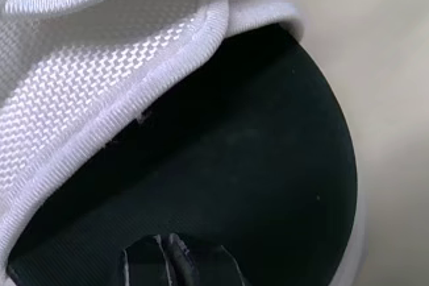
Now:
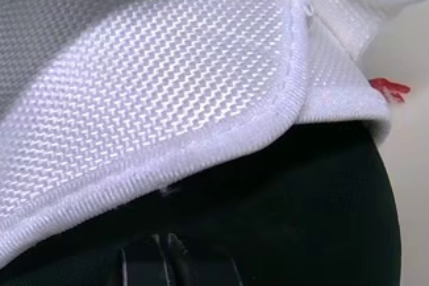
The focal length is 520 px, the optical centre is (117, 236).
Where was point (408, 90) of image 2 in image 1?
out of view
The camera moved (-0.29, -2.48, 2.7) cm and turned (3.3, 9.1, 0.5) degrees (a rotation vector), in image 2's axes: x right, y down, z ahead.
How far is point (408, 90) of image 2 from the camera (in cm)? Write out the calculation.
In image 1: out of view, so can't triangulate
Depth ≈ 14.4 cm
